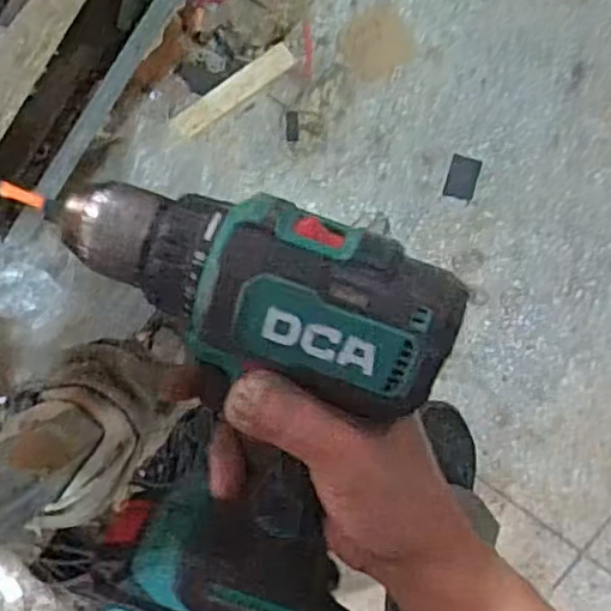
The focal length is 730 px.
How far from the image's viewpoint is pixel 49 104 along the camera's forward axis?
2.377 feet

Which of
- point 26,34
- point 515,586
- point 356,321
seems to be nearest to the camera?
point 356,321

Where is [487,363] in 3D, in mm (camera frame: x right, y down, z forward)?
(306, 98, 1226)

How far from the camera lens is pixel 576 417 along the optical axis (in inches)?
48.56

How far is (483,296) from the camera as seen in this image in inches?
47.82

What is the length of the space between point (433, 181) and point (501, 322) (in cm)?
26.4

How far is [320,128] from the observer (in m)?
1.22

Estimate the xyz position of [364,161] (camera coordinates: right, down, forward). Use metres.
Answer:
(0.100, -0.243, 1.231)

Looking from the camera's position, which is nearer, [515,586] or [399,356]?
[399,356]

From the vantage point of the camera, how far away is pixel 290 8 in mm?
1082

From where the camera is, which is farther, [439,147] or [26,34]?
[439,147]

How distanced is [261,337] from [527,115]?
1069mm

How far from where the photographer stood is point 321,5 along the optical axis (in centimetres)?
123.1

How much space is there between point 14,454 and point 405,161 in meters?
0.89

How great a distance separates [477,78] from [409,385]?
3.463ft

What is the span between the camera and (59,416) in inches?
25.19

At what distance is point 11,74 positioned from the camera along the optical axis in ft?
1.30

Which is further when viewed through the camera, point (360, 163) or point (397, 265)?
point (360, 163)

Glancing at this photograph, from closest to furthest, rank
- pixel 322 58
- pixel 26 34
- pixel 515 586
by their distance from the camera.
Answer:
pixel 515 586
pixel 26 34
pixel 322 58

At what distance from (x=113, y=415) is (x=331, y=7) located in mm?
840

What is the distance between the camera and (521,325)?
3.998 ft

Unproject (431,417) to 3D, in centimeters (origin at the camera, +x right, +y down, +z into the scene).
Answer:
(21.6, 19.2, 124.3)

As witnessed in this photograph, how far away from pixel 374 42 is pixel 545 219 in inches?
16.12
